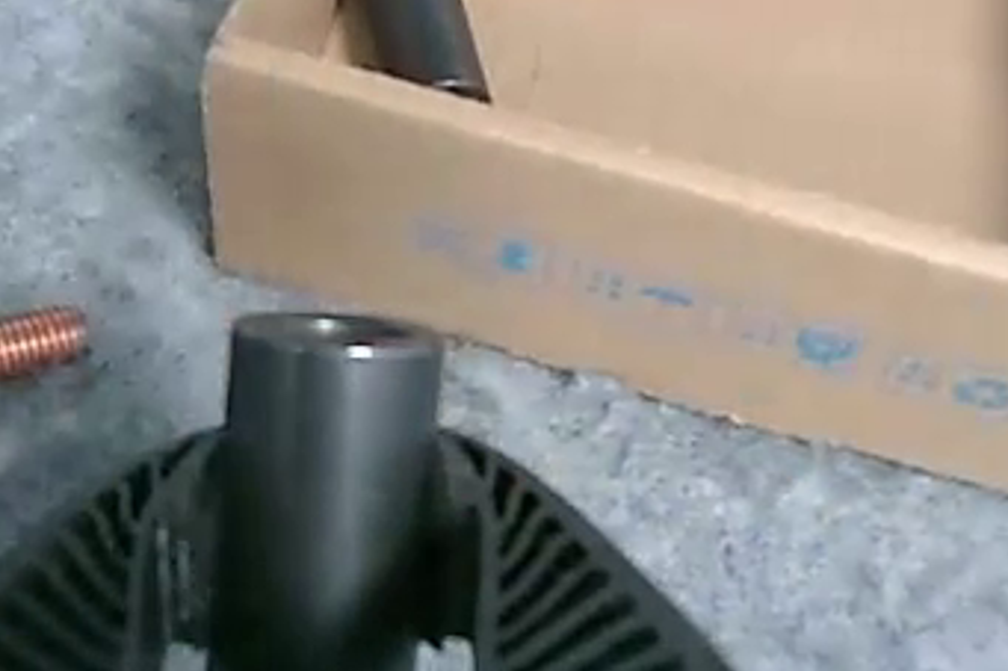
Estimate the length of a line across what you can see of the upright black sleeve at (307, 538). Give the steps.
Actual size ≈ 2.0 cm
Edge pixels: (205, 534), (436, 544)
Size in the image = sqrt((436 - 205)^2 + (544 - 534)^2) = 231 px
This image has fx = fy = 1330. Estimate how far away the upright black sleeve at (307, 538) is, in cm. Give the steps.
Depth = focal length * actual size / size in the image = 1330 * 2.0 / 231 = 11.5 cm
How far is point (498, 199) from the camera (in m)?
0.174
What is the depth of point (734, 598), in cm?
18.4
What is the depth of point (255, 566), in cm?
11.5
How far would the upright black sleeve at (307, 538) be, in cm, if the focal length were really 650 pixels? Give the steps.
Depth = focal length * actual size / size in the image = 650 * 2.0 / 231 = 5.6 cm
